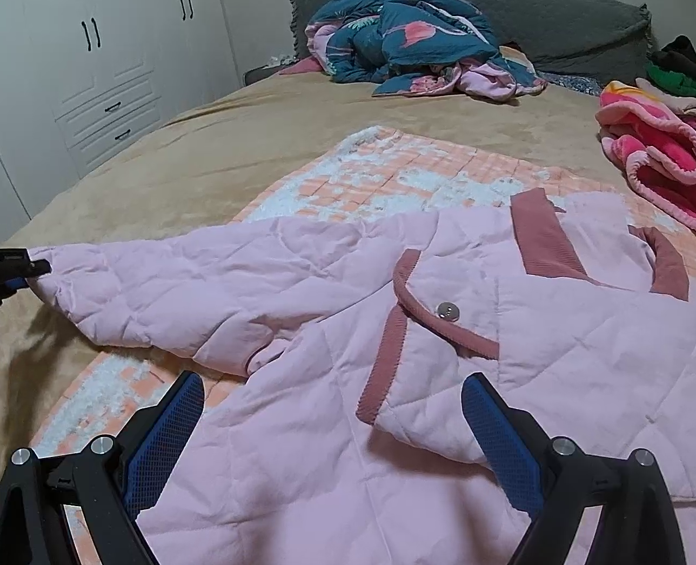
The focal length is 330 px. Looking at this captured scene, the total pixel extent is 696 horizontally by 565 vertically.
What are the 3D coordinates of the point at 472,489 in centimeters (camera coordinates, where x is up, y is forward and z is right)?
(-11.2, 14.6, 6.9)

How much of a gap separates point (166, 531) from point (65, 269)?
0.371 metres

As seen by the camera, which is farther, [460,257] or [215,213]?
[215,213]

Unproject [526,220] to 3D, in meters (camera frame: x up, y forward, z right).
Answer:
(0.060, 0.286, 0.174)

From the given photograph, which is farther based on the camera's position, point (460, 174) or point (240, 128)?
point (240, 128)

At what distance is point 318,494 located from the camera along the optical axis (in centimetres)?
15.2

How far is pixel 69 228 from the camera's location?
52.0 cm

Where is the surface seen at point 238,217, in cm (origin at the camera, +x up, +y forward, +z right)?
(8.7, 42.1, -14.6)

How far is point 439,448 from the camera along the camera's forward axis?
0.139m

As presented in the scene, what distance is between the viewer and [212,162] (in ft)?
2.042

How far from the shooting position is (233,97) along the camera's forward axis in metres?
1.172

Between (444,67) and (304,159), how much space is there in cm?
64.1

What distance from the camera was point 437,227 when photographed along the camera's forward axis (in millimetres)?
309

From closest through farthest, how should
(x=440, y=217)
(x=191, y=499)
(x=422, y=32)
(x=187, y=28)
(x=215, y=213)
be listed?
(x=191, y=499) < (x=440, y=217) < (x=215, y=213) < (x=422, y=32) < (x=187, y=28)

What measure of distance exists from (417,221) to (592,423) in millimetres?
241

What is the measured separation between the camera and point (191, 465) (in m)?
0.156

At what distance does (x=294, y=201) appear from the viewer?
1.423ft

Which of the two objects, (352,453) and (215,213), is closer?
(352,453)

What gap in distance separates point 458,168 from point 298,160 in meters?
0.274

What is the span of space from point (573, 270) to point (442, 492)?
21.5 cm

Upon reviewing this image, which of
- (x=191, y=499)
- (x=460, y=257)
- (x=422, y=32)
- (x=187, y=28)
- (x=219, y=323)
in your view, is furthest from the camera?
(x=187, y=28)

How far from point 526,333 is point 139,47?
96.57 inches

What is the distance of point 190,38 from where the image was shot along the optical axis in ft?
5.676
